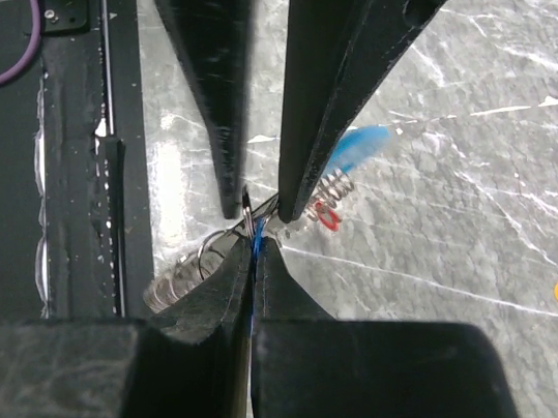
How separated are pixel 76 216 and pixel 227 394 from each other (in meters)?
0.375

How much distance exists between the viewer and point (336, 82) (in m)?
0.099

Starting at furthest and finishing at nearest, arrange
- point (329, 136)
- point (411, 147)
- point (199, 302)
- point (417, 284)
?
point (411, 147)
point (417, 284)
point (329, 136)
point (199, 302)

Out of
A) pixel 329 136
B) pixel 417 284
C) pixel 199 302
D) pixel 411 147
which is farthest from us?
pixel 411 147

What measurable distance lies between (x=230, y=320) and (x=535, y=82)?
46.8 centimetres

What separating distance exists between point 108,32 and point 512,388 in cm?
53.2

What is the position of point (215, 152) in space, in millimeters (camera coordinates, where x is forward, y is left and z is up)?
(111, 17, 15)

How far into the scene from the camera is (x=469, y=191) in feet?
1.312

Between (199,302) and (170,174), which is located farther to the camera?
(170,174)

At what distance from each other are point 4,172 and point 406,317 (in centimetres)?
41.2

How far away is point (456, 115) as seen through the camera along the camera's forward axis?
0.414 meters

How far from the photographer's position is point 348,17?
3.54 inches

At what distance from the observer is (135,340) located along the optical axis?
0.034 m

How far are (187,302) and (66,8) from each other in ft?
1.509

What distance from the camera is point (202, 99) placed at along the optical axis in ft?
0.311

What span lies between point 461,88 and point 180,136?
29.3 cm

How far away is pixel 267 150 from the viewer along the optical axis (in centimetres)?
40.5

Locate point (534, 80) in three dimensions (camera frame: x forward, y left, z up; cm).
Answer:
(42.3, -26.7, 13.5)

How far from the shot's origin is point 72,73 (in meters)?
0.417

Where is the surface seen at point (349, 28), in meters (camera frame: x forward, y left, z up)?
(0.090, -0.016, 0.040)

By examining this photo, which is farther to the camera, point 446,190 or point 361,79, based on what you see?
point 446,190

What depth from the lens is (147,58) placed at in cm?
42.4
